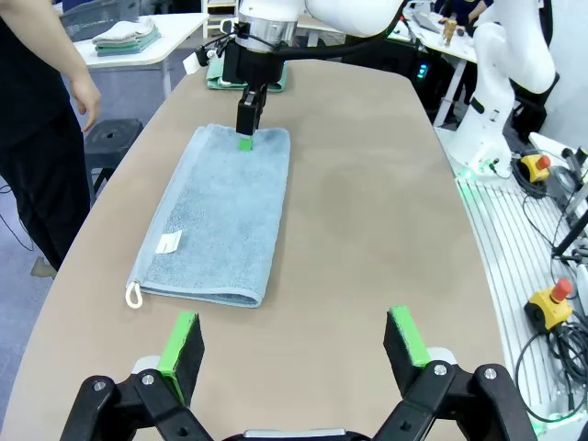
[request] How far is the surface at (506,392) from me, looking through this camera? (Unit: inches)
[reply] 3.0 in
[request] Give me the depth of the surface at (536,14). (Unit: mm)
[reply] 454 mm
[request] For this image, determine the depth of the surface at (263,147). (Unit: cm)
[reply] 55.9 cm
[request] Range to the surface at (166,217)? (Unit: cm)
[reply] 44.6 cm
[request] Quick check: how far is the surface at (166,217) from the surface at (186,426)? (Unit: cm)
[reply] 41.0 cm
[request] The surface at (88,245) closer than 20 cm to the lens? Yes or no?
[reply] No
